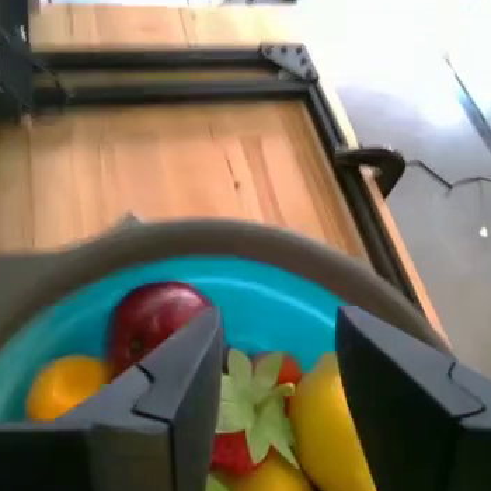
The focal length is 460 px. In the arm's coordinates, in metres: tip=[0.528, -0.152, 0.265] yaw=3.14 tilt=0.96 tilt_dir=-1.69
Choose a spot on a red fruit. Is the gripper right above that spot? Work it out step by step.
Red fruit: pixel (157, 307)
Going straight down, the gripper lands at: (242, 397)
Error right in the image ≈ -0.033 m
Error up in the image ≈ 0.024 m
Image right, in the arm's axes = (cos(yaw), sin(yaw)) = (cos(3.14), sin(3.14)) = (-1.000, 0.002)
Image up, in the arm's axes = (-sin(yaw), cos(yaw)) = (-0.002, -1.000)
Move = error right × image right + error up × image up = -0.033 × (-1.000, 0.002) + 0.024 × (-0.002, -1.000) = (0.033, -0.024) m
Target = tip + move = (0.528, -0.152) + (0.033, -0.024) = (0.561, -0.176) m
Length of the move = √(0.033² + (-0.024)²) = 0.041 m
Lined up (within 0.02 m)? 0.041 ≥ 0.02, so no
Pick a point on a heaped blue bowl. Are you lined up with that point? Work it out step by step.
Heaped blue bowl: pixel (279, 309)
Going straight down, the gripper lands at: (242, 397)
Error right in the image ≈ 0.017 m
Error up in the image ≈ 0.039 m
Image right, in the arm's axes = (cos(yaw), sin(yaw)) = (cos(3.14), sin(3.14)) = (-1.000, 0.002)
Image up, in the arm's axes = (-sin(yaw), cos(yaw)) = (-0.002, -1.000)
Move = error right × image right + error up × image up = 0.017 × (-1.000, 0.002) + 0.039 × (-0.002, -1.000) = (-0.017, -0.039) m
Target = tip + move = (0.528, -0.152) + (-0.017, -0.039) = (0.511, -0.191) m
Length of the move = √((-0.017)² + (-0.039)²) = 0.043 m
Lined up (within 0.02 m)? 0.043 ≥ 0.02, so no
